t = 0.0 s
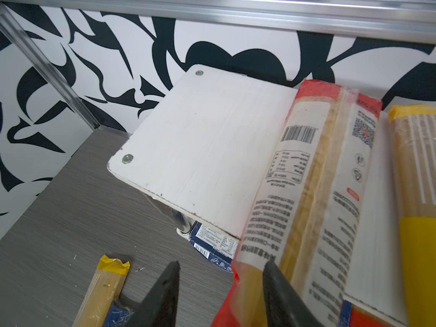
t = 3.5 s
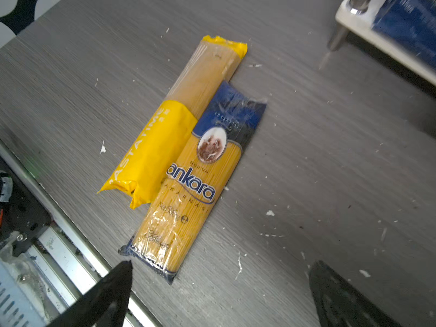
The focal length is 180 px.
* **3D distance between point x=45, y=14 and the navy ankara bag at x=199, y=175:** 48 centimeters
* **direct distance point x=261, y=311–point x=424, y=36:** 37 centimeters
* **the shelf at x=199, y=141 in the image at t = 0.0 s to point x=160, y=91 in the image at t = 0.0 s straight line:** 35 centimeters
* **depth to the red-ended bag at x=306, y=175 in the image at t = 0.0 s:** 14 centimeters
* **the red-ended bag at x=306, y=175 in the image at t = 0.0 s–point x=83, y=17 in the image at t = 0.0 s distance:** 53 centimeters
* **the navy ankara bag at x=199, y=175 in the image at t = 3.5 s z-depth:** 25 centimeters
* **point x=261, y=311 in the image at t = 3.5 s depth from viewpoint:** 23 centimeters
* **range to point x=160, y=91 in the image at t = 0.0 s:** 50 centimeters
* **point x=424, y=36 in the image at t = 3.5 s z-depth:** 21 centimeters
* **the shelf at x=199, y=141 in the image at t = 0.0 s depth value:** 21 centimeters
